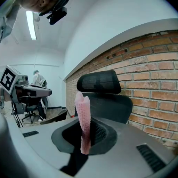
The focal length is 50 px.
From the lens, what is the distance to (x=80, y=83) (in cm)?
47.5

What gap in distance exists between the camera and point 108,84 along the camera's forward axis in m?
0.36

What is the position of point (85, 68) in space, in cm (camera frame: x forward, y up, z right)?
(95.9, 40.4, -7.4)

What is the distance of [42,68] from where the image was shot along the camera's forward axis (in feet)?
6.66

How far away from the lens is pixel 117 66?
0.43 meters

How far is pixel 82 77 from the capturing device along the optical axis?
48.1 cm

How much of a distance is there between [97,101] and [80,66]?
763 millimetres

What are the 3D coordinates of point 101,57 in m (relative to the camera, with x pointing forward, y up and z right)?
(0.593, 0.395, 0.163)

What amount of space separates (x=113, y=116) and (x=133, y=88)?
0.26m

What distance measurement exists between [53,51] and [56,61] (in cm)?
72.5

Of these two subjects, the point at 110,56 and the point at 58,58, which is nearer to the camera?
the point at 110,56

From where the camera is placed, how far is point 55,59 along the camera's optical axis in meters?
2.39

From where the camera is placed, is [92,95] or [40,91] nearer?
[40,91]

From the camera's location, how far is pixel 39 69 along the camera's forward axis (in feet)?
6.37

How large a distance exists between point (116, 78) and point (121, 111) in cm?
24.8

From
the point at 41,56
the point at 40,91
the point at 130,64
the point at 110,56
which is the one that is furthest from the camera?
the point at 41,56

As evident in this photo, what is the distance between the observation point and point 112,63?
0.47 metres
